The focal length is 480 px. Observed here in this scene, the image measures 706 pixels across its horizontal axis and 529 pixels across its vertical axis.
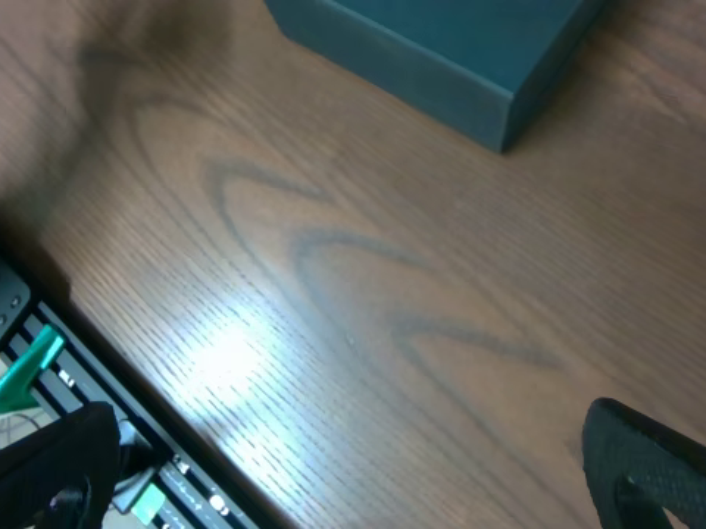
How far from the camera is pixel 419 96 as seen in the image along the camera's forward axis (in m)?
0.330

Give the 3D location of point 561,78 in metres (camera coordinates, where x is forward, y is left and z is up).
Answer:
(0.340, -0.148, 0.133)

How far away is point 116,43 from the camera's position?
0.431m

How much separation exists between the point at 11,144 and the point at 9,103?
0.043 metres

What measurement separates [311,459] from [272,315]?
0.350ft

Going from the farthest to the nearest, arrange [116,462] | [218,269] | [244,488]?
[218,269], [244,488], [116,462]

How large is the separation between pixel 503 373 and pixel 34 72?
0.497 metres

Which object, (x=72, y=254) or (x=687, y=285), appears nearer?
(x=687, y=285)

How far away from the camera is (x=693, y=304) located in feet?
0.988

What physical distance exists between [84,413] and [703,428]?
1.116ft

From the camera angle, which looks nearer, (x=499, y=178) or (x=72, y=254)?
(x=499, y=178)

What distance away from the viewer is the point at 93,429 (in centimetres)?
8.6

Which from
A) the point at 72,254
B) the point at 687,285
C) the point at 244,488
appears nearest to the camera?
the point at 687,285

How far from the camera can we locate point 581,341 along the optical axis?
312 millimetres

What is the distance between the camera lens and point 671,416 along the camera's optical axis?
0.295 m

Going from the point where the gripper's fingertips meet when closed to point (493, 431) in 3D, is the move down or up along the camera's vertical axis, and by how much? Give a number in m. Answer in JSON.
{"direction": "down", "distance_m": 0.075}

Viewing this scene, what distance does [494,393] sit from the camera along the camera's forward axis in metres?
0.318

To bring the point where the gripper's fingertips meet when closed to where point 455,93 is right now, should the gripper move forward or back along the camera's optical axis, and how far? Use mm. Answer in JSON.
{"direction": "forward", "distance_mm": 195}

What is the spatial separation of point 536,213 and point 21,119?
0.465 m

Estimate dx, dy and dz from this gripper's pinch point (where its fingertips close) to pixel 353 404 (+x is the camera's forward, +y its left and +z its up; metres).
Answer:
(0.242, -0.002, -0.065)

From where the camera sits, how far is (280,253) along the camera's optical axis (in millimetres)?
366

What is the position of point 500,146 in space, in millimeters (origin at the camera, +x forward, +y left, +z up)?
(322, -99, 80)

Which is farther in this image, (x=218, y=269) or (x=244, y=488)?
(x=218, y=269)

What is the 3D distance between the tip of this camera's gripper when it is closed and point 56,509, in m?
0.052

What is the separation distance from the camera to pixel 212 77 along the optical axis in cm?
40.3

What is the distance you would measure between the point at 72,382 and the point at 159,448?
90 mm

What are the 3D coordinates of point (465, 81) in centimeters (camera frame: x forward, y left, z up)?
(26.9, -6.3, 10.3)
